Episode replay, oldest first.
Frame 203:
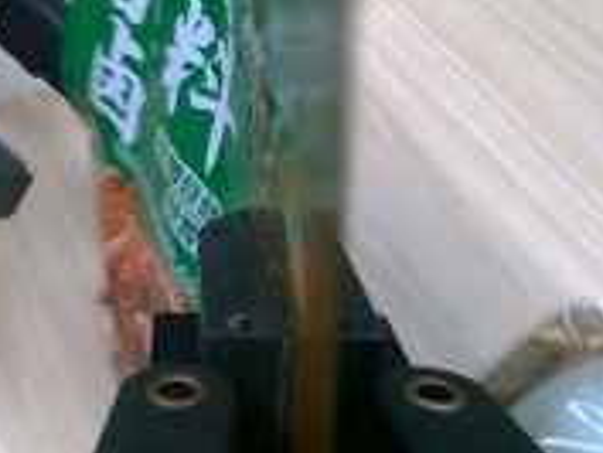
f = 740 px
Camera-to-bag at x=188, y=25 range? 13 cm
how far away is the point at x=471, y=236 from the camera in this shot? 28 cm
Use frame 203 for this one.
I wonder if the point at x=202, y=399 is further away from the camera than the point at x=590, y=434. No
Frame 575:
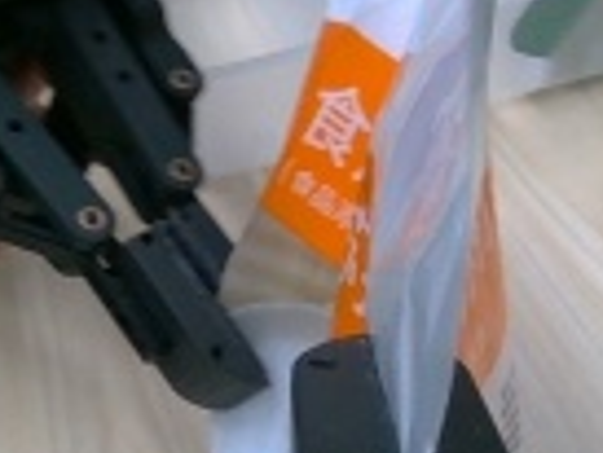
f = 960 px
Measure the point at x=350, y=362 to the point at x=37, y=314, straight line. 21 cm
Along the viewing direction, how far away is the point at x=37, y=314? 30 cm
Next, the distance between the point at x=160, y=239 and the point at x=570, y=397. 13 cm
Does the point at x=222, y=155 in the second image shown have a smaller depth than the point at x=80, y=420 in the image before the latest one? No
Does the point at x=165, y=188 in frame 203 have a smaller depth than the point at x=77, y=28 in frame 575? Yes
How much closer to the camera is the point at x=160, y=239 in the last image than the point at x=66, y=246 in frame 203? 8 cm
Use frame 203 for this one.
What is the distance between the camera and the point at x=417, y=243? 28 cm
